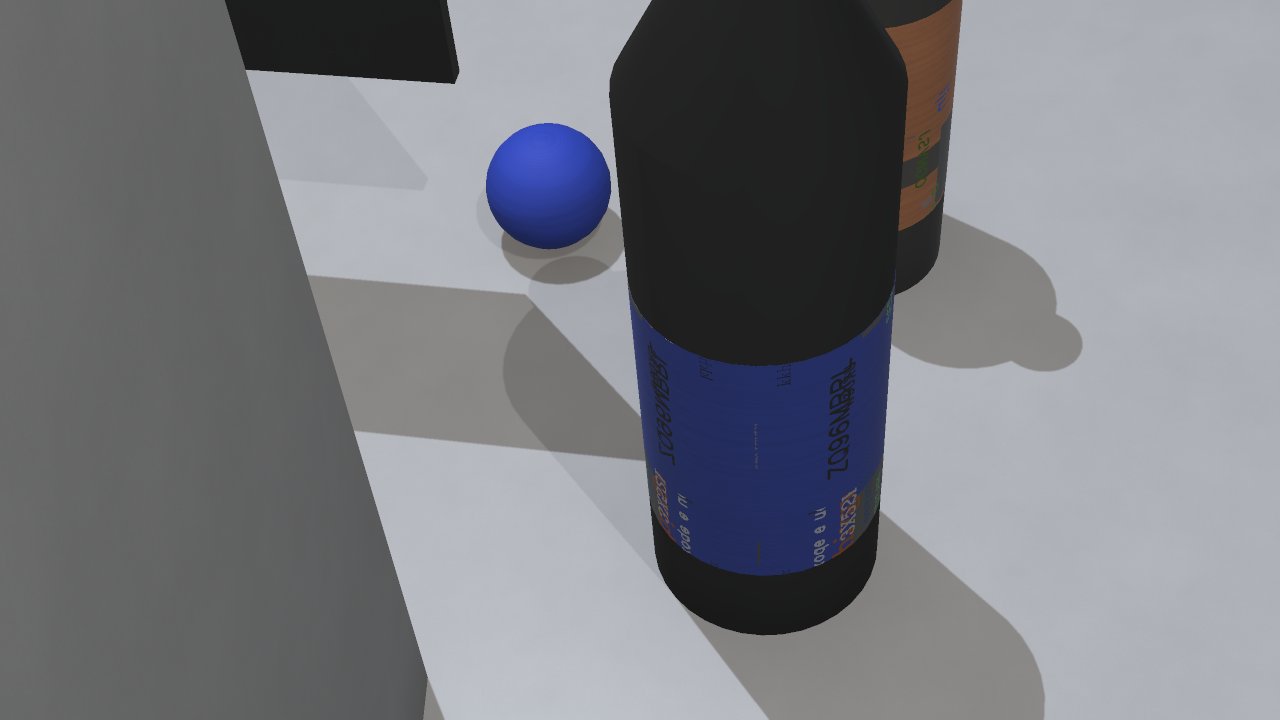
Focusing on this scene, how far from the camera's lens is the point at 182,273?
0.377 m

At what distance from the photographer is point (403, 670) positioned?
60.4 centimetres

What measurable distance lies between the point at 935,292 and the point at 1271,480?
16.4 cm

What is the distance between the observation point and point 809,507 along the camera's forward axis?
0.594 metres

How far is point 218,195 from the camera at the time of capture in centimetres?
40.5

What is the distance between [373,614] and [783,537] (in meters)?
0.146

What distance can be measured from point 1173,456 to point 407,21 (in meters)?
0.354

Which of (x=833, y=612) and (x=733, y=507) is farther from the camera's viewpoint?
(x=833, y=612)

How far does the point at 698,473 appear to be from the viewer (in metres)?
0.588

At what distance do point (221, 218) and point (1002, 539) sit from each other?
14.73 inches

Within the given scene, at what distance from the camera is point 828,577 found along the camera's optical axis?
0.633 metres

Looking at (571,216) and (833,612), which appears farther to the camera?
(571,216)

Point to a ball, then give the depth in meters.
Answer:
(548, 186), 0.755 meters

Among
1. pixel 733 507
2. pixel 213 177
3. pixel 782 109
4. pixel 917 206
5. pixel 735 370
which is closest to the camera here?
pixel 213 177

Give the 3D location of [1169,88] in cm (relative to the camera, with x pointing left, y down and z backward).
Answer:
(-26.0, -13.3, -84.3)

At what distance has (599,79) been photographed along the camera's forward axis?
0.876 m

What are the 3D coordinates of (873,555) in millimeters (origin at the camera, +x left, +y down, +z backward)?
(-90, 75, -660)

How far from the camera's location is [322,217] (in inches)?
32.33
